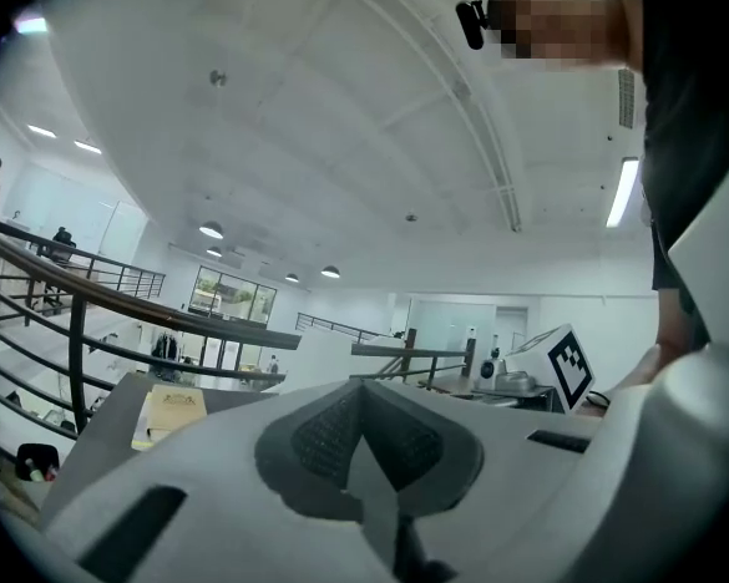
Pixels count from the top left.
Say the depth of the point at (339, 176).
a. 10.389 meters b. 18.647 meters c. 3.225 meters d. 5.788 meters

c. 3.225 meters

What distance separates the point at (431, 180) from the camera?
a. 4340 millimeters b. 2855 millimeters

b. 2855 millimeters

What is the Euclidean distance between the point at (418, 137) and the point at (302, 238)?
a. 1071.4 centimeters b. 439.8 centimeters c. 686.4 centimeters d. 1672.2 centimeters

b. 439.8 centimeters

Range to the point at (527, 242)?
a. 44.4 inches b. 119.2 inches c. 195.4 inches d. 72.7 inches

b. 119.2 inches

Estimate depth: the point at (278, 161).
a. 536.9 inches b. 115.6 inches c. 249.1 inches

b. 115.6 inches

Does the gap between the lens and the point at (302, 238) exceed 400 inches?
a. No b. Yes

a. No

